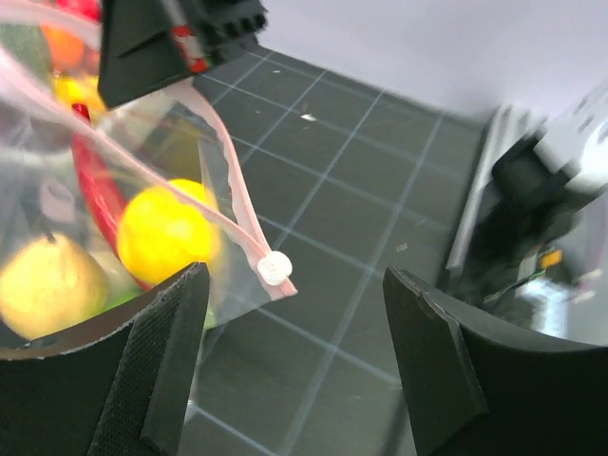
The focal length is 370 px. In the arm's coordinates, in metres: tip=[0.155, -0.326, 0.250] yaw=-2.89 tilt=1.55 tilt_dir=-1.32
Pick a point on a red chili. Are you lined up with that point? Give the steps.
Red chili: pixel (106, 203)
Spot straight below the gripper: (280, 413)
Error right in the image ≈ -0.132 m
Error up in the image ≈ 0.104 m
Image right, in the arm's axes = (cos(yaw), sin(yaw)) = (cos(-2.89), sin(-2.89)) = (-0.969, -0.249)
Image up, in the arm's axes = (-sin(yaw), cos(yaw)) = (0.249, -0.969)
Move = error right · image right + error up · image up = -0.132 · (-0.969, -0.249) + 0.104 · (0.249, -0.969) = (0.154, -0.068) m
Target = tip + move = (0.155, -0.326) + (0.154, -0.068) = (0.309, -0.394) m
Distance to move = √(0.154² + (-0.068)²) = 0.168 m
Lined up (within 0.02 m)? 0.168 ≥ 0.02, so no
